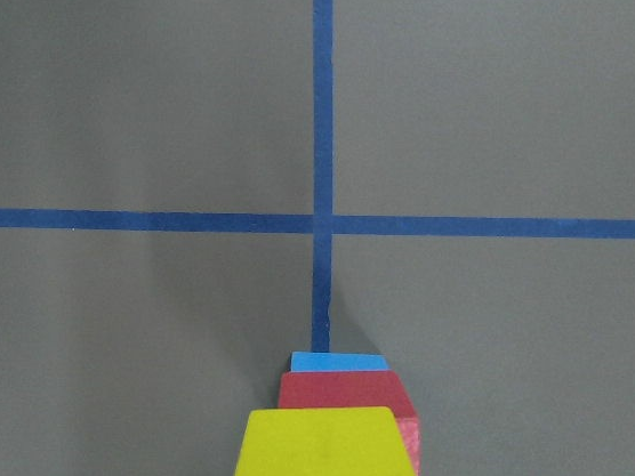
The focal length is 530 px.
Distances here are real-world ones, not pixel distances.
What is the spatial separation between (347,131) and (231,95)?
0.207 ft

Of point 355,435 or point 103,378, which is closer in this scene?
point 355,435

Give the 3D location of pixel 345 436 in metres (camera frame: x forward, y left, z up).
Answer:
(0.167, -0.009, -0.062)

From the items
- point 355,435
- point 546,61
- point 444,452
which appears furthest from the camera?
point 444,452

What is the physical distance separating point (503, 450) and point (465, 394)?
0.039 metres

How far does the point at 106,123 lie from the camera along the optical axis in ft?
0.894

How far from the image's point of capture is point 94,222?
27.8 cm

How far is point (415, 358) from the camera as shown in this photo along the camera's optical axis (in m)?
0.289

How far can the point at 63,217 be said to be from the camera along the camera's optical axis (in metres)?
0.277

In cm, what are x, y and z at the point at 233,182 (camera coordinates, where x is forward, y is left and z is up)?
(27.7, 4.4, 2.9)

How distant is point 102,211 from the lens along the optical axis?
10.92 inches

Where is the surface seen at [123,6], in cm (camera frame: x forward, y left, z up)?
(26.6, 9.9, 11.8)

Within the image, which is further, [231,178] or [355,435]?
[231,178]

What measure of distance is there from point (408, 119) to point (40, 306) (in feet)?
0.721

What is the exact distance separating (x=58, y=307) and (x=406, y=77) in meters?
0.221

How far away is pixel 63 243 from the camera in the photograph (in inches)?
10.98

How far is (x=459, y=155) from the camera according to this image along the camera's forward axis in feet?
0.910

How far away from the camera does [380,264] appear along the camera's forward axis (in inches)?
11.14

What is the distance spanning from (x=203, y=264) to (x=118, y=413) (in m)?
0.097

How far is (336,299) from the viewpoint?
0.934ft

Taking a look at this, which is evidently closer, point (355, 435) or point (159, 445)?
point (355, 435)

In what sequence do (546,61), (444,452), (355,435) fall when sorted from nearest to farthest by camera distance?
(355,435) → (546,61) → (444,452)

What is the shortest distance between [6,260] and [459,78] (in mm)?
257
